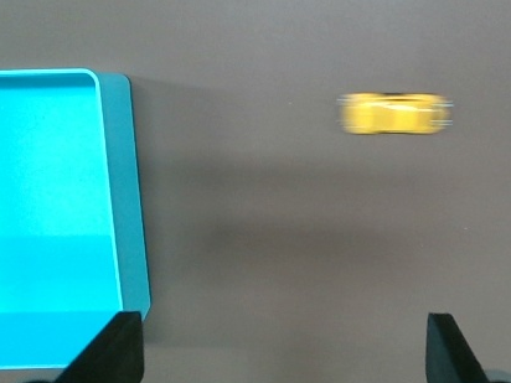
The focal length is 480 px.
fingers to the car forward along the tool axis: 0.404 metres.
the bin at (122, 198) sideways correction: Left by 0.200 metres.
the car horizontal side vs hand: Right.
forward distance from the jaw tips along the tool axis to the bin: 0.349 metres.
